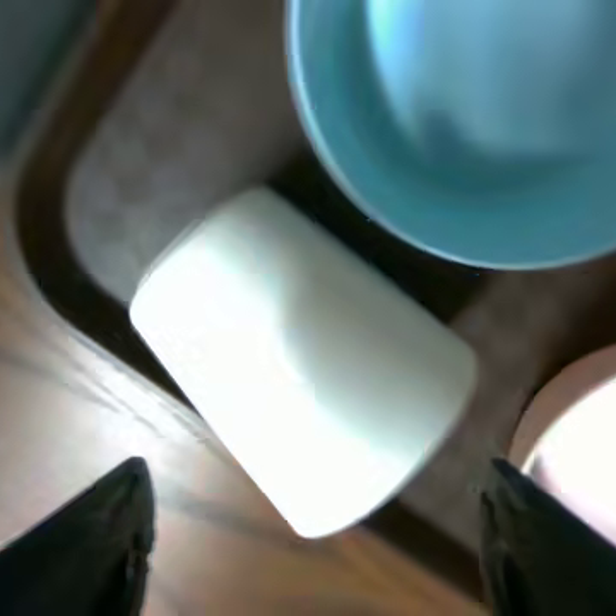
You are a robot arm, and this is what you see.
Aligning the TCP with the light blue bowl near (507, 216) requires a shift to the right.
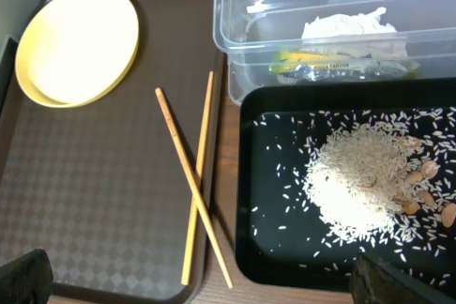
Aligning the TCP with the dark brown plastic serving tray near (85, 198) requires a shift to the left.
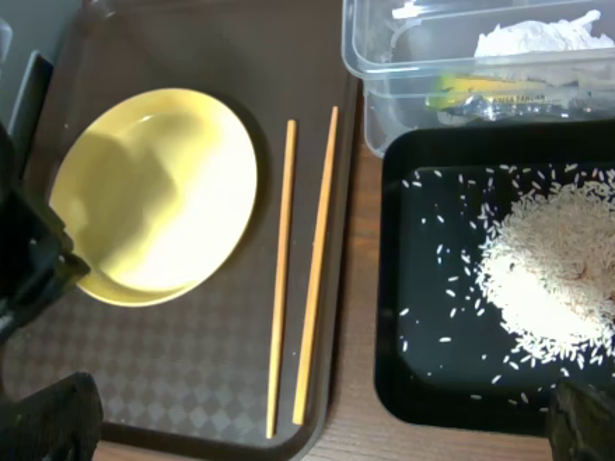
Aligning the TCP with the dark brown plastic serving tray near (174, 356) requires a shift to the left.
